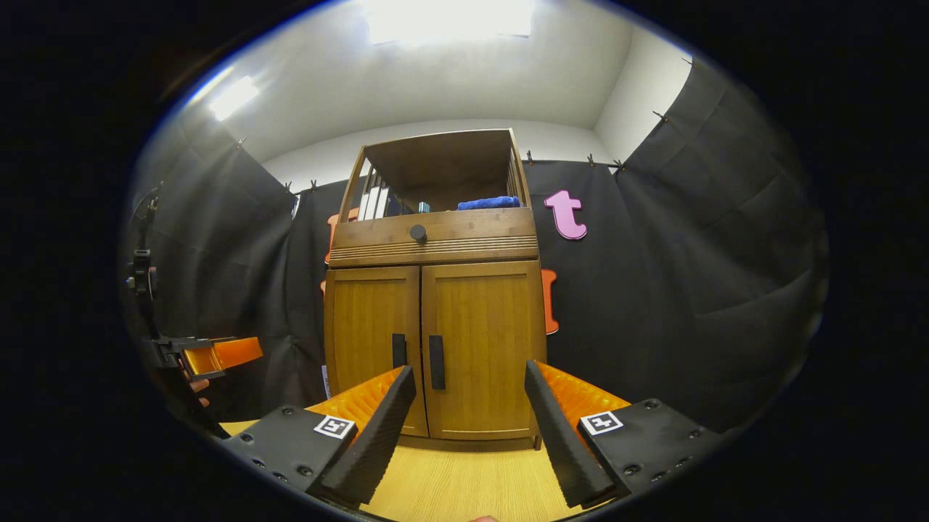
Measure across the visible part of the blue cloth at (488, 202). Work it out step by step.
True span: about 17.4 cm
Edges: (458, 204), (518, 201)
Span in the image = sqrt((518 - 458)^2 + (204 - 201)^2) = 60 px
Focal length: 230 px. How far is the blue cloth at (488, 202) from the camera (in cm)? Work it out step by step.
Depth = focal length * true span / span in the image = 230 * 17.4 / 60 = 66.7 cm
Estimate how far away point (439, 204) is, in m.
1.084
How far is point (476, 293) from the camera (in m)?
0.524
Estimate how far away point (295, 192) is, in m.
1.272
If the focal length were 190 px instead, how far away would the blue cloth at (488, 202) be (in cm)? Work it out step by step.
Depth = focal length * true span / span in the image = 190 * 17.4 / 60 = 55.1 cm
